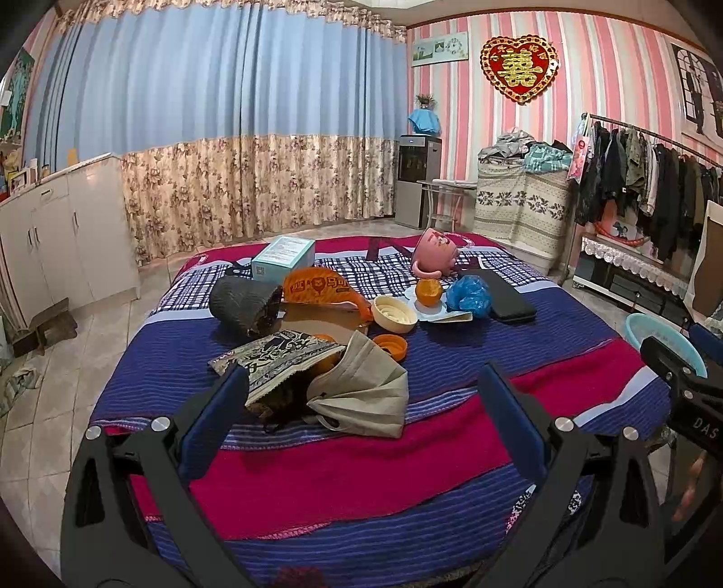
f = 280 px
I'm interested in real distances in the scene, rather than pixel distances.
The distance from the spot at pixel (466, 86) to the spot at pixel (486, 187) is 128.2 cm.
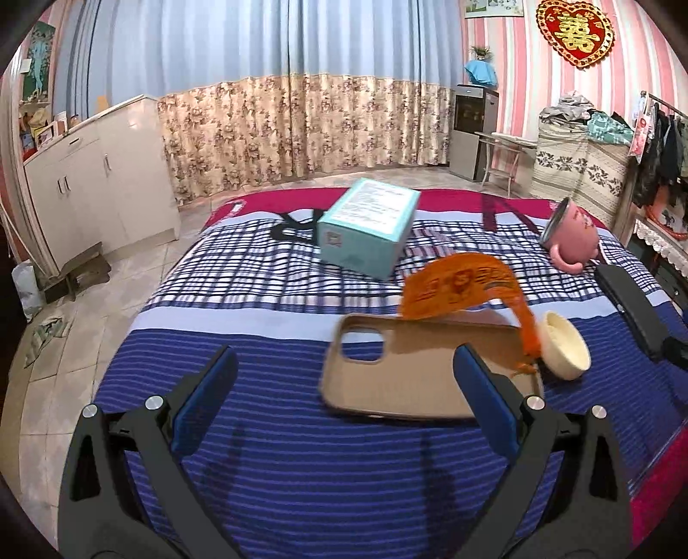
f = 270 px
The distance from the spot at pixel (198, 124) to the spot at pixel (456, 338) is 216.8 cm.
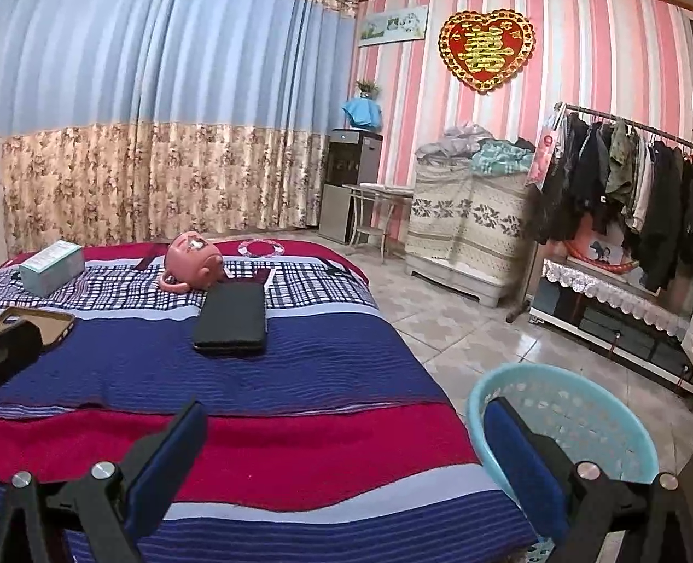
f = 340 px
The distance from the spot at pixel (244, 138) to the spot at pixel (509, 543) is 289.0 cm.
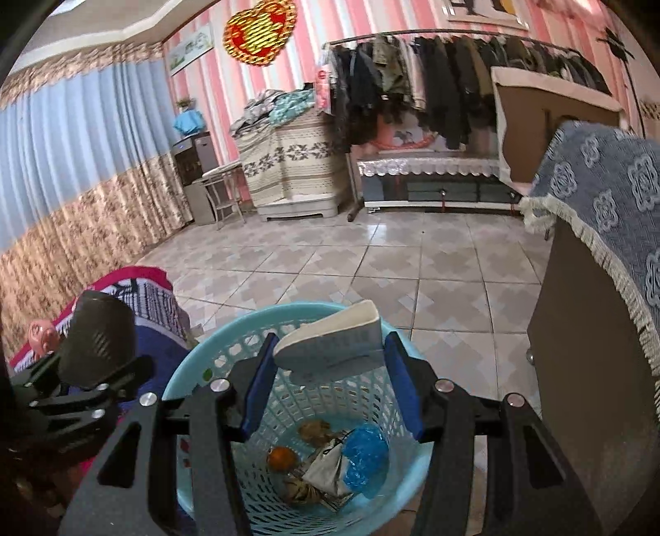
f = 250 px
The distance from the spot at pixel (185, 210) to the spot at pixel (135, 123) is 127.2 cm.
